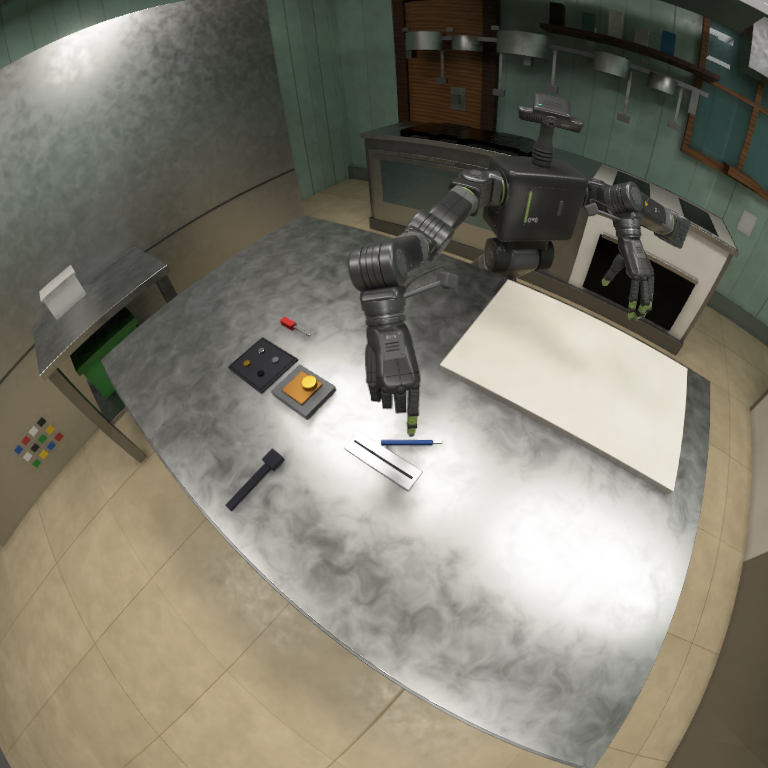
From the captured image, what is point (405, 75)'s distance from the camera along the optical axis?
253.8 cm

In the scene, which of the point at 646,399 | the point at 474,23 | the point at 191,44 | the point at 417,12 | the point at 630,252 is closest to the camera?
the point at 630,252

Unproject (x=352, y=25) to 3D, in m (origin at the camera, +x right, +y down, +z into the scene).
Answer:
(-0.344, -3.918, 2.343)

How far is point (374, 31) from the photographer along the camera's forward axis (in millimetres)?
2318

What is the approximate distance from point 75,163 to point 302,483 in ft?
6.522

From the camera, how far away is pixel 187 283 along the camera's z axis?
2032 mm

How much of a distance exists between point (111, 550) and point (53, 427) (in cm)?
91.2

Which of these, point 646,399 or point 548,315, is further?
point 548,315

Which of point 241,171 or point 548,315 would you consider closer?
point 548,315

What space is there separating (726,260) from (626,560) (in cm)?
211.3

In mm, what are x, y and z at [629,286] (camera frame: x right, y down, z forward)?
(1676, -665, 1902)

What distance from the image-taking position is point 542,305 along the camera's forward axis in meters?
0.905

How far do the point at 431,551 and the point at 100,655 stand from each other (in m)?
1.939

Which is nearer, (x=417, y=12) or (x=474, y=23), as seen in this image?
(x=474, y=23)

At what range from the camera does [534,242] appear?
3.424 ft

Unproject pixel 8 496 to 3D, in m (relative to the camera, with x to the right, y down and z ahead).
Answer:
(-2.524, 0.756, 1.256)

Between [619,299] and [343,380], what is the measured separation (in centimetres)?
221.2

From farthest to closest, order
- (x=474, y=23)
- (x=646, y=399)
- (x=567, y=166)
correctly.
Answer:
(x=474, y=23) → (x=567, y=166) → (x=646, y=399)

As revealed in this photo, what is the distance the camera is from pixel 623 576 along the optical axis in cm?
47.8

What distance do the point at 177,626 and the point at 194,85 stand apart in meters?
2.882

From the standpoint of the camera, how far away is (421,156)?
7.315 feet

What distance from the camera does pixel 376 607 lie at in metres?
0.504

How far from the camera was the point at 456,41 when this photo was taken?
1804 mm
